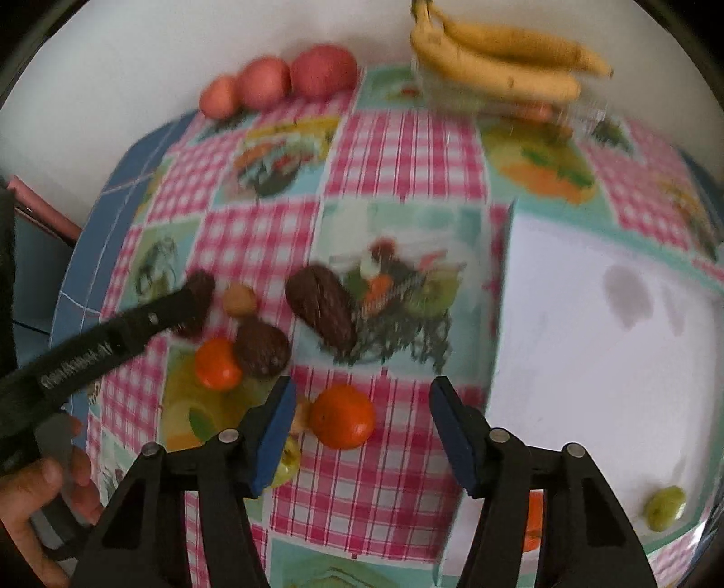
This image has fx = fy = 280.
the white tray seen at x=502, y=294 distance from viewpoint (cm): 12.6
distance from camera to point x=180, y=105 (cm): 32.4
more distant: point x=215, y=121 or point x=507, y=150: point x=215, y=121
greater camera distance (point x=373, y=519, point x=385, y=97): point x=385, y=97
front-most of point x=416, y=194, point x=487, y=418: point x=487, y=418
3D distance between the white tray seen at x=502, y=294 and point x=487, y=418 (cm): 6.9
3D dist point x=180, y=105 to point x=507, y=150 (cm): 53.9
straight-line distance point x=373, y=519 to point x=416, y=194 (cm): 21.9
